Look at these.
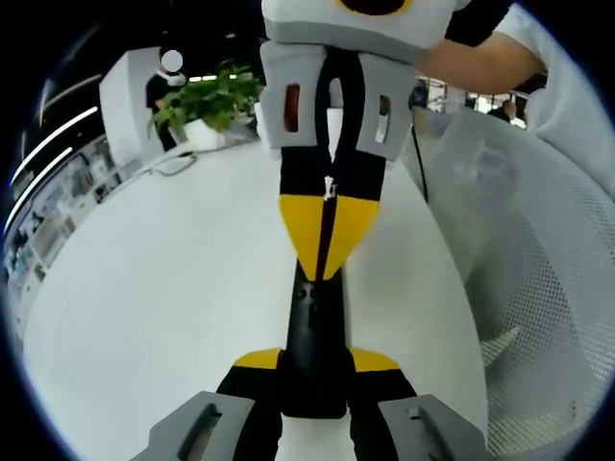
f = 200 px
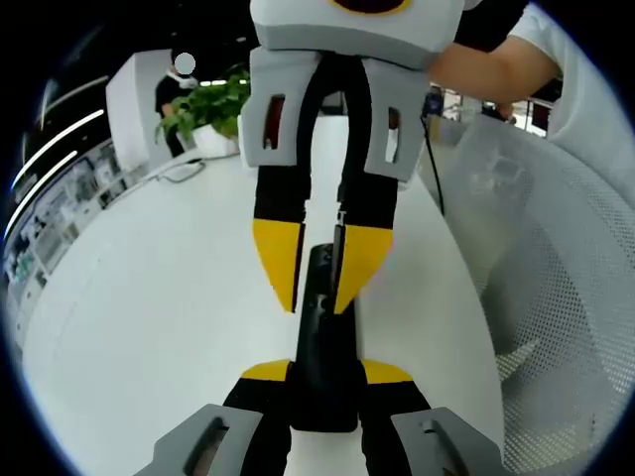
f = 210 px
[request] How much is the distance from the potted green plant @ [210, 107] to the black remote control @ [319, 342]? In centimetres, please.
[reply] 66.2
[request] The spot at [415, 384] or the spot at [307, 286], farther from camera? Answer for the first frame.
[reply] spot at [307, 286]
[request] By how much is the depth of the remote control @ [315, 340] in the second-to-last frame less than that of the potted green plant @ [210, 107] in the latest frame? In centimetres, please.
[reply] 31.2
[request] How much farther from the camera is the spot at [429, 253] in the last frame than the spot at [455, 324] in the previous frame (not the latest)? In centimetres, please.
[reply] 6.8
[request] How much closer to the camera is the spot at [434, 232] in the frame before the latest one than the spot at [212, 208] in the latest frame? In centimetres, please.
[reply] 9.3
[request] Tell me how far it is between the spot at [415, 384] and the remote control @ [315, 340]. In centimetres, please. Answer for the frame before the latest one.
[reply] 7.4
